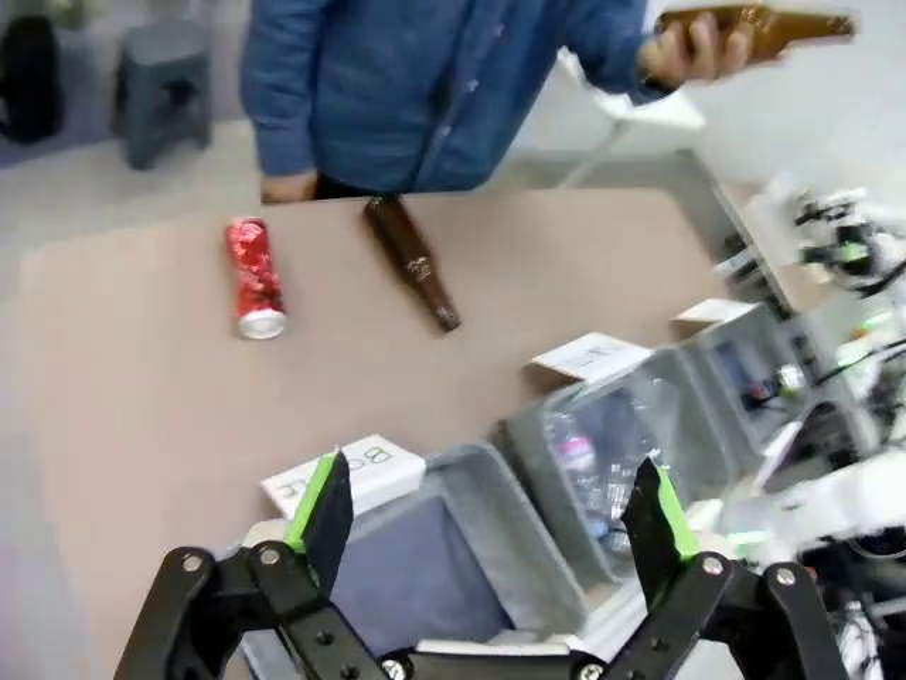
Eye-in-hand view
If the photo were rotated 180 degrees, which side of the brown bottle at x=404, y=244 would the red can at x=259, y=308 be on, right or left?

right

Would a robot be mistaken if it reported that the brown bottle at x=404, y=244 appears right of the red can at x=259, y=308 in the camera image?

no

